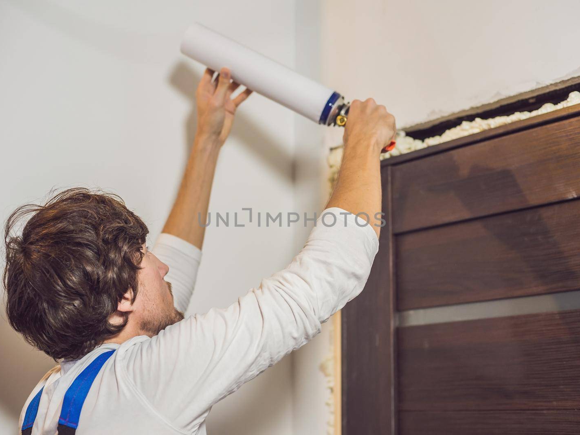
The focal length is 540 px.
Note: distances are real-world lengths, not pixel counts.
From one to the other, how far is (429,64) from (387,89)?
114mm

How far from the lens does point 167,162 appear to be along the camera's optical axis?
1202mm

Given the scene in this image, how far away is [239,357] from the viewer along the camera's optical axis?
0.68m

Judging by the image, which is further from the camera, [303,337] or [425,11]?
[425,11]

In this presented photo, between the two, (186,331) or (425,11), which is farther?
(425,11)

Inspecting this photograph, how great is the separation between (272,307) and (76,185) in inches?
22.0

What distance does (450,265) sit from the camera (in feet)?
3.60

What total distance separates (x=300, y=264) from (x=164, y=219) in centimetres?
54

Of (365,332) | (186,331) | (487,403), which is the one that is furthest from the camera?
(365,332)

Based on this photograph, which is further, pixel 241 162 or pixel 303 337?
pixel 241 162

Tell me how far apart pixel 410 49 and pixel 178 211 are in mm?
633

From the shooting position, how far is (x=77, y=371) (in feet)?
2.39

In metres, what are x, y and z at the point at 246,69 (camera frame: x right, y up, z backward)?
(-0.09, 0.30, -1.10)

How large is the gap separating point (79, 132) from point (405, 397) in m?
0.86

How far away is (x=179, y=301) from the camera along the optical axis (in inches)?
42.2

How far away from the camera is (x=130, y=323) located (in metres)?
0.80

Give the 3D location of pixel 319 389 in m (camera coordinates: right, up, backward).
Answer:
(0.07, -0.40, -1.26)

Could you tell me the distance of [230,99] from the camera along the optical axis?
121 centimetres

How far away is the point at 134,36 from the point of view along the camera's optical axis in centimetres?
119

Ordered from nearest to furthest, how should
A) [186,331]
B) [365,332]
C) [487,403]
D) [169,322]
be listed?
[186,331] → [169,322] → [487,403] → [365,332]

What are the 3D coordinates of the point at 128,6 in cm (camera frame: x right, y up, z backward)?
(-36, 47, -119)

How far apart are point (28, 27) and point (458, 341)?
3.40 ft

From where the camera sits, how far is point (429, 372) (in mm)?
1094
